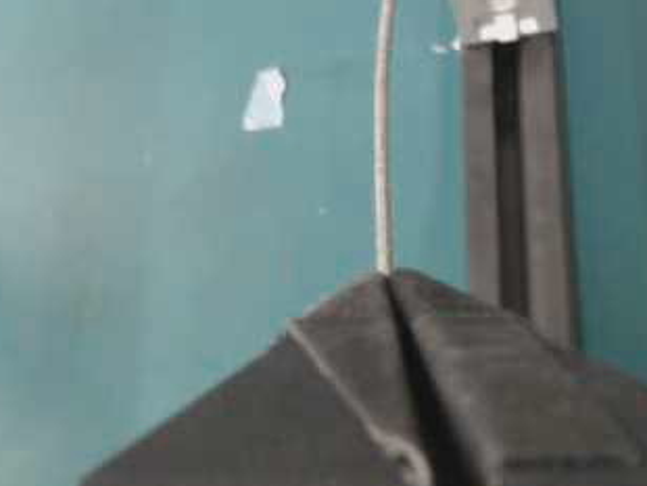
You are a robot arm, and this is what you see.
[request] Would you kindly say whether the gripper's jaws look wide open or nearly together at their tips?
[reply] Nearly together at the tips
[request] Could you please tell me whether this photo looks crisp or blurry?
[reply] The photo looks rather soft and blurry, with little fine detail.
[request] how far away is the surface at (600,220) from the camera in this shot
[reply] 29.9 centimetres
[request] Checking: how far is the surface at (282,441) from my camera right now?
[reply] 9.3 centimetres
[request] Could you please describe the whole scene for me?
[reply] Dark gripper jaws reach in from the bottom of the view, with a thin, pale cord running up from their tips. Behind them is a plain teal surface with a small whitish patch on it. On the right is a dark, grooved strip with a grey and white piece at its top.
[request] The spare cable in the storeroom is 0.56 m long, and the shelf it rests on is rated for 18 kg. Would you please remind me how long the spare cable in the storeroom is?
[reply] The spare cable in the storeroom is 0.56 m long.
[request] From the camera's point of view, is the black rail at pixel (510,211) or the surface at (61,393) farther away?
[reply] The surface at (61,393)
